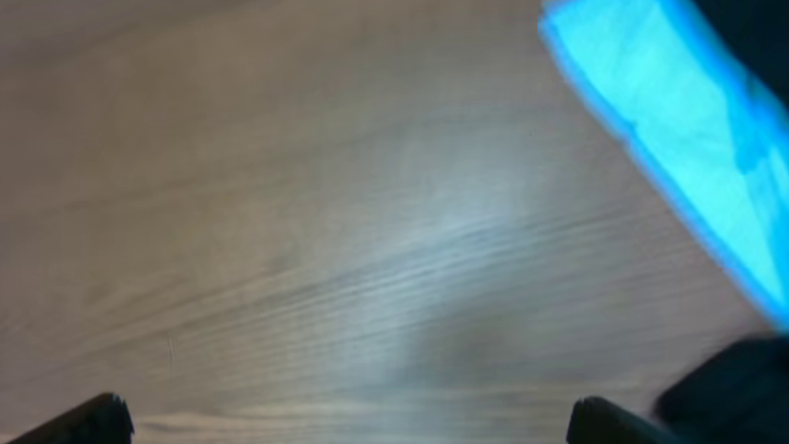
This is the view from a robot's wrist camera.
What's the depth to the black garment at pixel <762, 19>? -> ~32.3 centimetres.
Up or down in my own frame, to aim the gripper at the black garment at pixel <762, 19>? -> Up.
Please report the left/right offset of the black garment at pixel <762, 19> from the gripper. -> 28.5 centimetres to the right.
